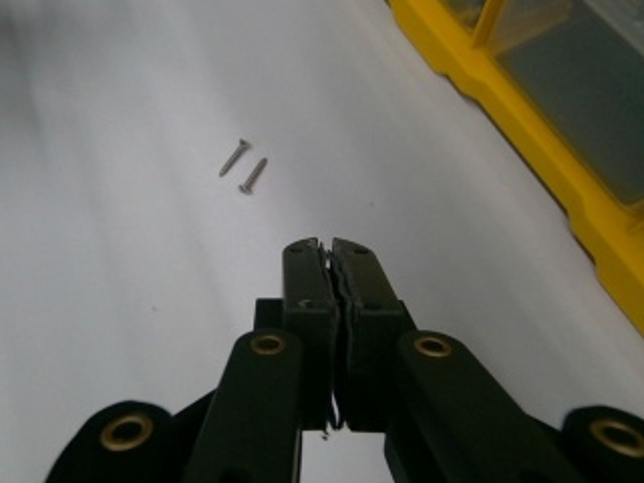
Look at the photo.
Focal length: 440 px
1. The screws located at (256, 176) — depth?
24.5 centimetres
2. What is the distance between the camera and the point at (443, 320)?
21.3 centimetres
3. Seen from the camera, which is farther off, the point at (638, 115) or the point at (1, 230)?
the point at (1, 230)
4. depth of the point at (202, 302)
21.9 centimetres
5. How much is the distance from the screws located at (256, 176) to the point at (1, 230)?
15.3 centimetres
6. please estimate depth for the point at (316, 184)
24.2 centimetres
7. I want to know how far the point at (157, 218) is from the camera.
23.8 centimetres
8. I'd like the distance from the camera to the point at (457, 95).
26.0 centimetres
